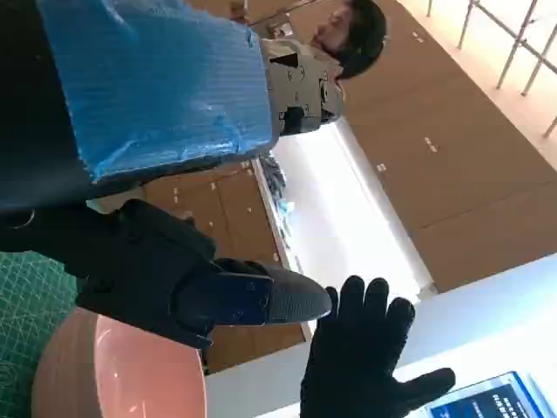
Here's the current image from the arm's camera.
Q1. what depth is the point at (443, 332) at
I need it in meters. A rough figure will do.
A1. Roughly 0.89 m

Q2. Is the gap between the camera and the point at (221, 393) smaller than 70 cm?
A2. No

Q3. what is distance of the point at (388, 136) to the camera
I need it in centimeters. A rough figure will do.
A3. Roughly 212 cm

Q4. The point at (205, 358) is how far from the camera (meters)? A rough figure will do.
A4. Roughly 1.70 m

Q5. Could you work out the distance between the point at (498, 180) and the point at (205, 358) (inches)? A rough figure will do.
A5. Roughly 70 in

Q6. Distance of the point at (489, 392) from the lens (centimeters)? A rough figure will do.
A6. Roughly 98 cm

